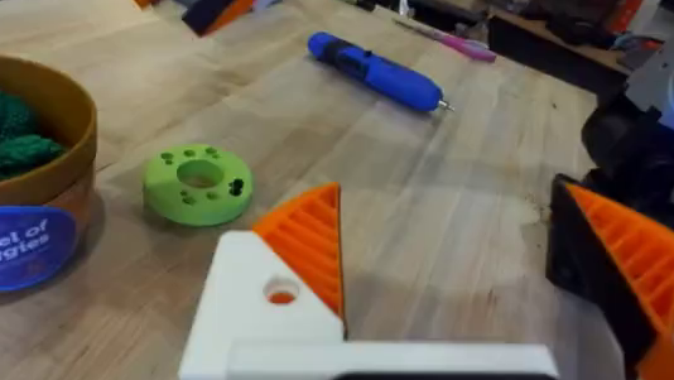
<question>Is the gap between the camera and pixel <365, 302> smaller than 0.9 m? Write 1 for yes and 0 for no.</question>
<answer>1</answer>
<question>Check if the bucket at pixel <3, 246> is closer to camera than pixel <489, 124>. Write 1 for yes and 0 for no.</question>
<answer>1</answer>
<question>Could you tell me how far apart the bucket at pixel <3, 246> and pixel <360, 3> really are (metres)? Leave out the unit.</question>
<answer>0.807</answer>
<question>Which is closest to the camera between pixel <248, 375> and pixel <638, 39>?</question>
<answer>pixel <248, 375></answer>
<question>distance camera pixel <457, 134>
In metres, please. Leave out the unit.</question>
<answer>0.606</answer>
